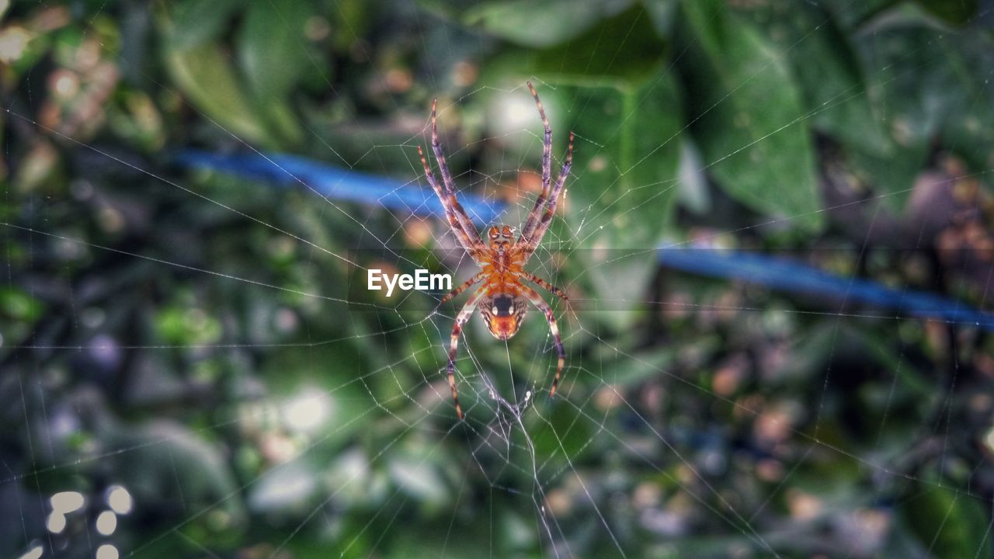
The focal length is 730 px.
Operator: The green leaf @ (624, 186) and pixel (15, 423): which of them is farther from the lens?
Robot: pixel (15, 423)
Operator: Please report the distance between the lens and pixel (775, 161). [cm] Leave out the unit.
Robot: 15.3
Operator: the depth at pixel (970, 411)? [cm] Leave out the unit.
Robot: 19.2
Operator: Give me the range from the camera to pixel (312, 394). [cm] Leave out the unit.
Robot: 18.9
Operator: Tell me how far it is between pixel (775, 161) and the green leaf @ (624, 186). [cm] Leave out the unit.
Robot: 3.2
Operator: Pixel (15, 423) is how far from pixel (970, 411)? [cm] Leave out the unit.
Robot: 24.8
